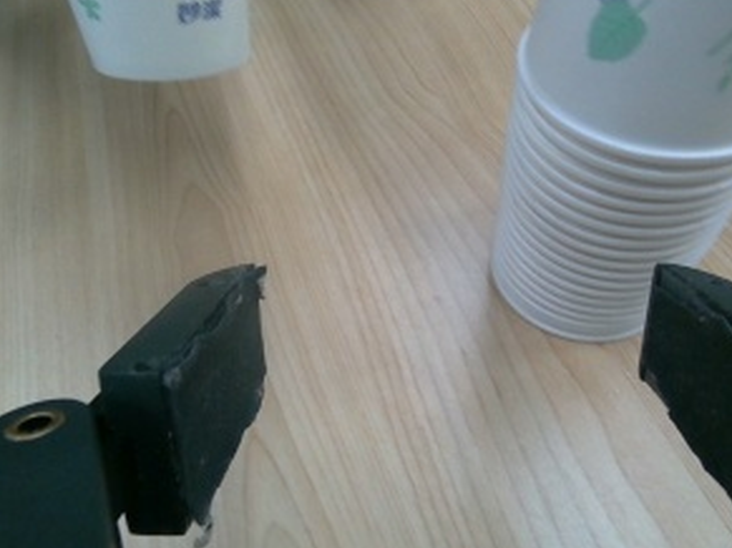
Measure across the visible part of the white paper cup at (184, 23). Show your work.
Physical size ≈ 5.1 cm
Edge pixels: (79, 23), (247, 23)
Size in pixels = 247 - 79 = 168 px
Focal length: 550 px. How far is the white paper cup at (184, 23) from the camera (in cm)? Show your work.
Distance = focal length × physical size / size in pixels = 550 × 5.1 / 168 = 16.7 cm
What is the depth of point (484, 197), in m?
0.24
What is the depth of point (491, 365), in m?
0.20
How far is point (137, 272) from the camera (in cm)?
23.0
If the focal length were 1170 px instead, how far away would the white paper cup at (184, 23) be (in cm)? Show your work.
Distance = focal length × physical size / size in pixels = 1170 × 5.1 / 168 = 35.5 cm
